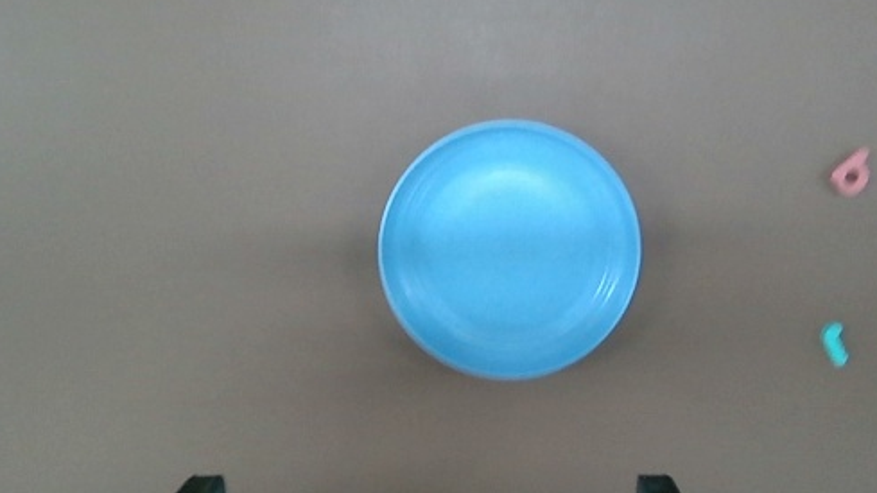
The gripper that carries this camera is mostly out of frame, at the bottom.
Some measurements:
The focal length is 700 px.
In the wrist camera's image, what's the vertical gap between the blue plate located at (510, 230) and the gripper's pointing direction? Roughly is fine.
Roughly 3 cm up.
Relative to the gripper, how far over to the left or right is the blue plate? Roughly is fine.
Best guess: 4 cm to the right.
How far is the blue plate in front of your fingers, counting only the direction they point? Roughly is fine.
Approximately 38 cm.
